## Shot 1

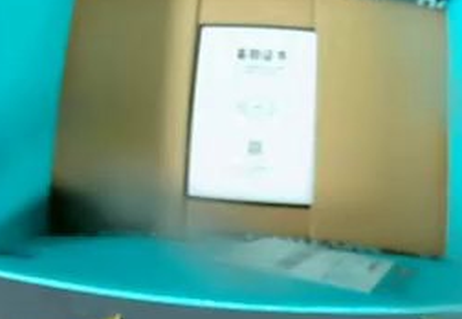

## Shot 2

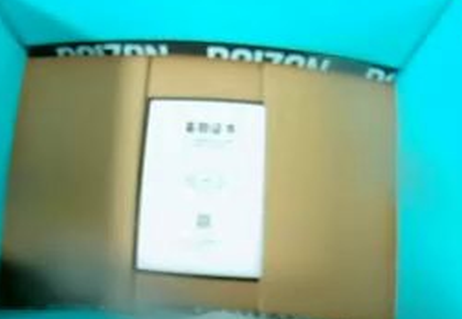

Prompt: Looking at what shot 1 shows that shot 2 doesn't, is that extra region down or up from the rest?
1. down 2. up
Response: 1. down

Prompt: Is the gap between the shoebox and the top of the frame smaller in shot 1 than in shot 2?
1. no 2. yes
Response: 2. yes

